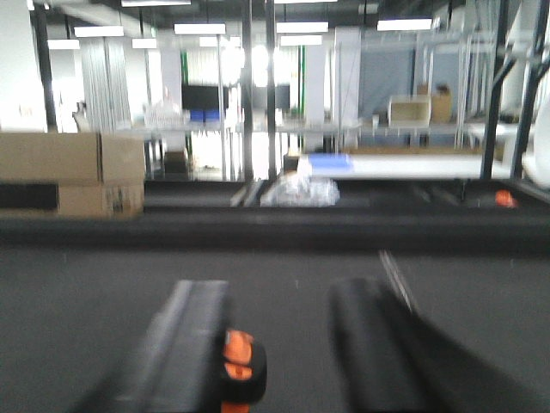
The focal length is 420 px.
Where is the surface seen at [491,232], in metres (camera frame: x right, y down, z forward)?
(0.485, 0.088, 0.961)

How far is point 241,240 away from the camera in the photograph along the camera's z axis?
1024 mm

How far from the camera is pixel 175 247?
104.4 cm

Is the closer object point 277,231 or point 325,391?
point 325,391

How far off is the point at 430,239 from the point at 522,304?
0.258m

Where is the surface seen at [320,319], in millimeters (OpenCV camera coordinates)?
(76, 211, 715)

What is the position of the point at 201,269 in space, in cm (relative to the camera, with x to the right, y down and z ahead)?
(-15.6, 16.4, 91.7)

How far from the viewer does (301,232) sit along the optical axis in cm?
100.6

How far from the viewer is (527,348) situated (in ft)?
2.060

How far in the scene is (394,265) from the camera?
0.921m

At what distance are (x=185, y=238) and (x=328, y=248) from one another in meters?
0.346

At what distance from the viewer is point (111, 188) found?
1.107m

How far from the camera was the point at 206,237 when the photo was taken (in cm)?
103.0

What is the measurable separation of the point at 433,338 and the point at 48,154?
3.691 feet

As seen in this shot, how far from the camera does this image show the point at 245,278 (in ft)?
2.853

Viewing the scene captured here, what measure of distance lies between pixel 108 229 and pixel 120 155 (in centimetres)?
21.6

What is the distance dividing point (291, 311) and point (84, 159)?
2.095 ft

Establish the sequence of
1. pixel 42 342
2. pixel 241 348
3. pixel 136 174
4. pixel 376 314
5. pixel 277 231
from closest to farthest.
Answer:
pixel 376 314 → pixel 241 348 → pixel 42 342 → pixel 277 231 → pixel 136 174

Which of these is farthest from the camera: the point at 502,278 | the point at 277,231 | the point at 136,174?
the point at 136,174

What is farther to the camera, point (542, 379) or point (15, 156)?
point (15, 156)

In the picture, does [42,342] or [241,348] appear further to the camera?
[42,342]

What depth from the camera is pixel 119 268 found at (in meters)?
0.935

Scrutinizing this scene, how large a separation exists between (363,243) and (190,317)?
3.089ft
